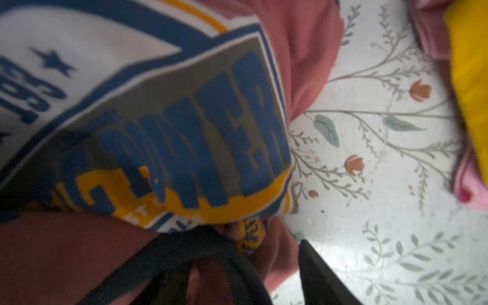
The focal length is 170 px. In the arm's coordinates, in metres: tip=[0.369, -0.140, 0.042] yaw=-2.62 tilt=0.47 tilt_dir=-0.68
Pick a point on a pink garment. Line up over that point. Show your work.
Pink garment: at (427, 11)
Going straight down, the gripper lands at: (250, 227)
Gap right in the image ≈ 0.098 m
Gap up in the image ≈ 0.121 m
Image right, in the arm's axes = (cos(yaw), sin(yaw)) = (cos(-2.62), sin(-2.62)) = (-0.867, -0.498)
Image up, in the arm's axes = (-sin(yaw), cos(yaw)) = (0.498, -0.867)
Move = gap right × image right + gap up × image up = 0.098 × (-0.867, -0.498) + 0.121 × (0.498, -0.867) = (-0.025, -0.154) m
Goal = tip + move = (0.369, -0.140) + (-0.025, -0.154) = (0.344, -0.294) m
Length of the move = √((-0.025)² + (-0.154)²) = 0.156 m
Already lined up (within 0.02 m)? 0.156 ≥ 0.02, so no
